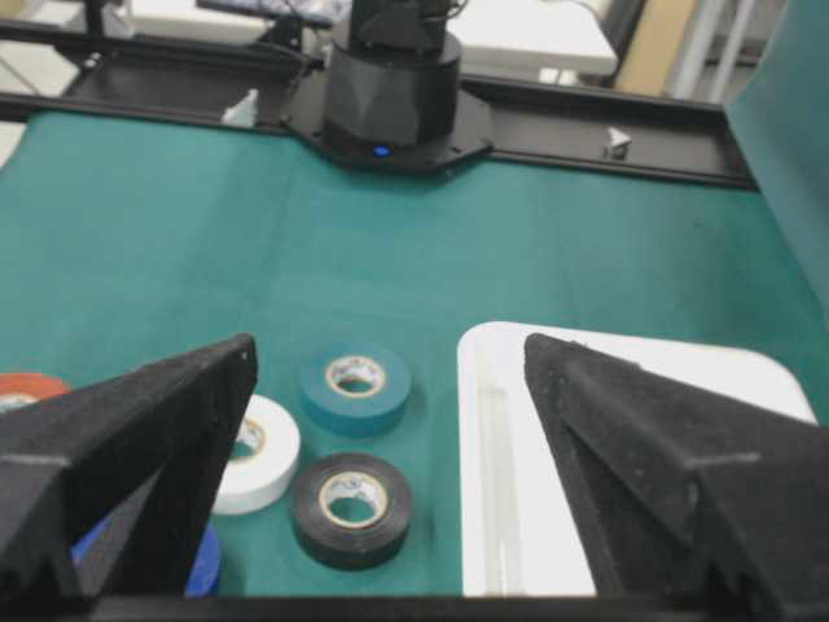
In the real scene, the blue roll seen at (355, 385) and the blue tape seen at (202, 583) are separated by 16.8 cm, point to point.
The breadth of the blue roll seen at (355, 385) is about 6.5 cm.
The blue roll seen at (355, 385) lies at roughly 52.8 cm from the camera.
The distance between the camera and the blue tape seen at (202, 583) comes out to 39.6 cm.
